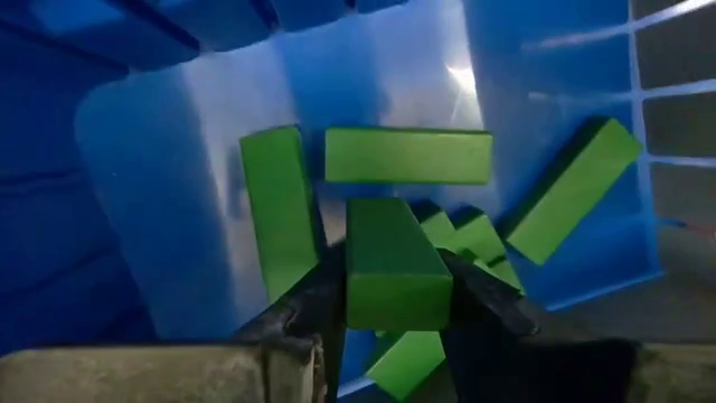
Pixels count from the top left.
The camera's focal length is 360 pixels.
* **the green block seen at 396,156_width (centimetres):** 2
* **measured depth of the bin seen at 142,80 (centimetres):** 16
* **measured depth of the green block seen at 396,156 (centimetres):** 15
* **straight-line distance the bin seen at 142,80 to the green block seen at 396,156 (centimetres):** 12
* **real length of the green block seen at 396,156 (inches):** 3
